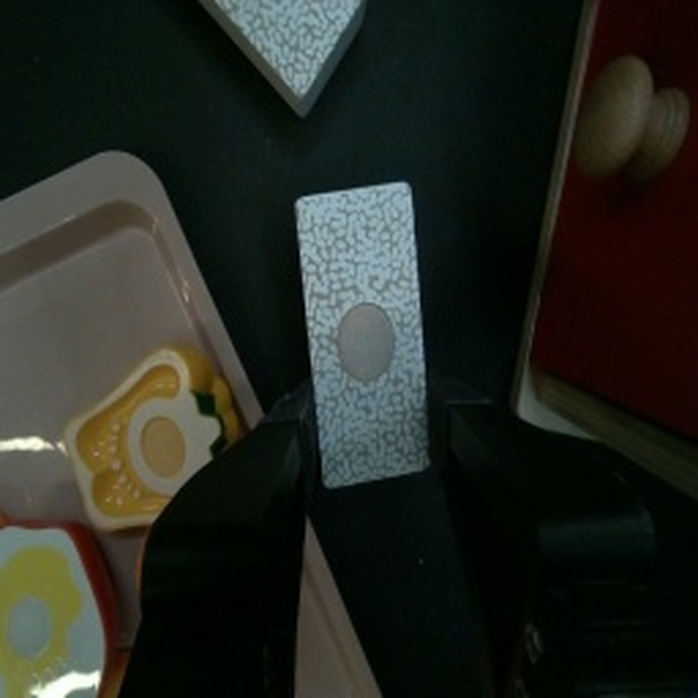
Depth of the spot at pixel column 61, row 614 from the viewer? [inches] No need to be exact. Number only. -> 6
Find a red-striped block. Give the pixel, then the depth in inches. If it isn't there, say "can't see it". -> can't see it
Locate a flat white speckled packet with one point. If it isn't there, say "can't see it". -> column 363, row 334
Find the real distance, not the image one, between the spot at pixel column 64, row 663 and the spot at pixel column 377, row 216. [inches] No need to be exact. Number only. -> 6
